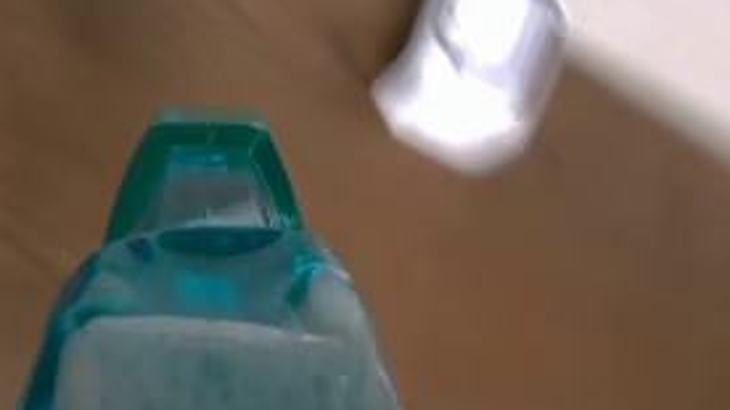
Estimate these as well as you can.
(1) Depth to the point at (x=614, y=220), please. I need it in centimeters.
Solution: I'd say 74.1cm.
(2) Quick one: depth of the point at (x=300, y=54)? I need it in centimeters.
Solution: That's 60.8cm.
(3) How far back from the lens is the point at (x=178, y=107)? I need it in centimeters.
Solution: Depth: 54.5cm.
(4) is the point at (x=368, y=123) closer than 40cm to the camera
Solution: no
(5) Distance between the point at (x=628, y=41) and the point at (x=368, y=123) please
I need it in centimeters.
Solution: They're about 24.5cm apart.
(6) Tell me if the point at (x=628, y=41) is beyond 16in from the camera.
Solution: yes
